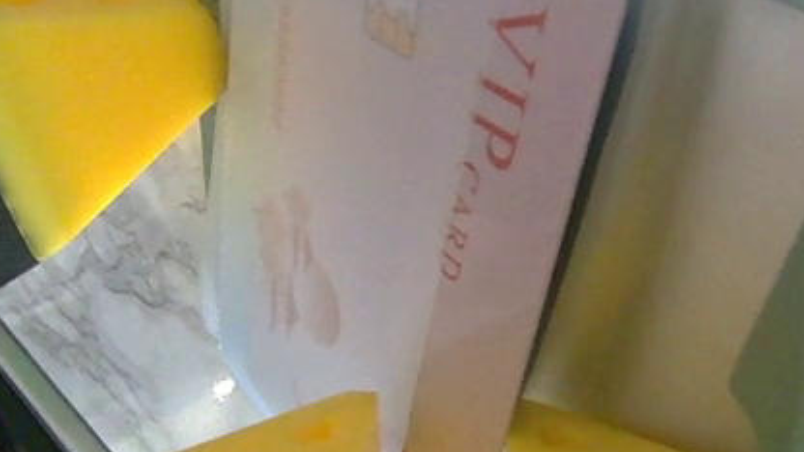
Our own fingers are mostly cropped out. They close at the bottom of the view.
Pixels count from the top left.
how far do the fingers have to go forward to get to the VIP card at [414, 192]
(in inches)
0.3
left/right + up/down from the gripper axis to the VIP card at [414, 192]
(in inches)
left 0.1; up 1.2
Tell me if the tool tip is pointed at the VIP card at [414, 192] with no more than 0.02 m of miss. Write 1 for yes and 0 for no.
0
